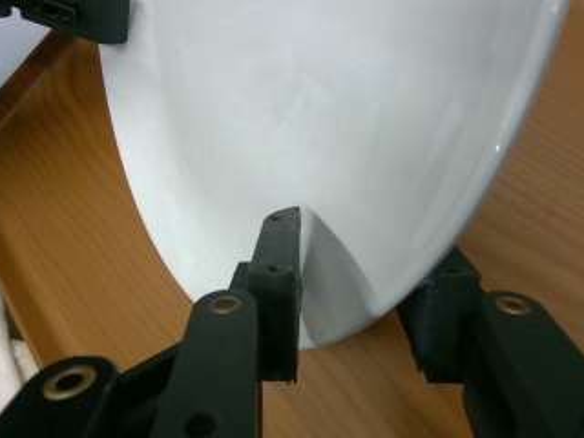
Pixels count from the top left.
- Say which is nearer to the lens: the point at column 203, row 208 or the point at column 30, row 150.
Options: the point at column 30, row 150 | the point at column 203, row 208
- the point at column 203, row 208
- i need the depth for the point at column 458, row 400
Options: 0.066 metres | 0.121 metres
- 0.121 metres
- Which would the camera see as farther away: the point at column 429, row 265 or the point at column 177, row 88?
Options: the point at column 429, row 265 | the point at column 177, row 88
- the point at column 177, row 88
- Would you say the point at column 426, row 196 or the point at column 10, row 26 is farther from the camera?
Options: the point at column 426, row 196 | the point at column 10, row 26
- the point at column 10, row 26
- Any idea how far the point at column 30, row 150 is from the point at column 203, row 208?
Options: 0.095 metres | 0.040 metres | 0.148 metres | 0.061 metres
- 0.148 metres
